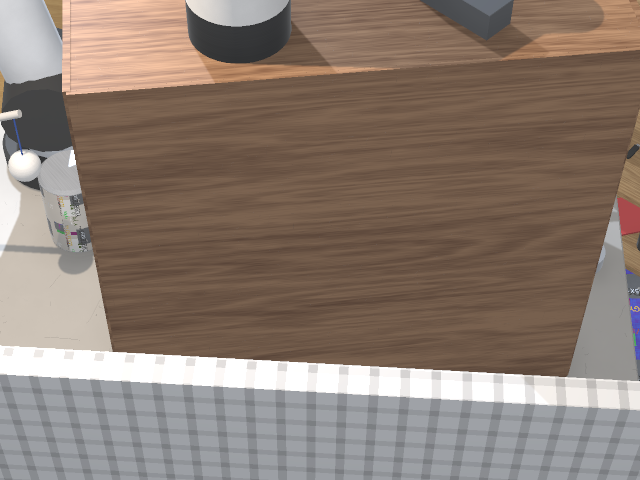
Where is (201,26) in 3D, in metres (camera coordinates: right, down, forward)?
(-0.097, -0.175, 1.059)

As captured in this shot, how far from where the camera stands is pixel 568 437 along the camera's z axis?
0.756m

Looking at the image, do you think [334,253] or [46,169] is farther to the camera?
[46,169]

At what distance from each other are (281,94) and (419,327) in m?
0.373

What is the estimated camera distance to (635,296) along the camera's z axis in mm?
2586

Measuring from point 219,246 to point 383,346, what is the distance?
0.815ft

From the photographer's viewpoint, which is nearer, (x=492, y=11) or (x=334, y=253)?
(x=492, y=11)

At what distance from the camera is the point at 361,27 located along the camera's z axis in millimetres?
1106

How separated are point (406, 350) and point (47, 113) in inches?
20.71

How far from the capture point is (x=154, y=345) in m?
1.320

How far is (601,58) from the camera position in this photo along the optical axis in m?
1.092

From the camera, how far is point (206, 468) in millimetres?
809

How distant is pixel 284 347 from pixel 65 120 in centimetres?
42.9

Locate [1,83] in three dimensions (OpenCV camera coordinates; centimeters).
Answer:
(-49.2, -24.2, 200.2)

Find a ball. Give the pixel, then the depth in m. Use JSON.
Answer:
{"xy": [24, 165], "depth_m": 1.383}

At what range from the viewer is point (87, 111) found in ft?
3.496

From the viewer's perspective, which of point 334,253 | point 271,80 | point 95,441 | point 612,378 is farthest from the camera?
point 612,378

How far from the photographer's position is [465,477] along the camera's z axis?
2.616 ft
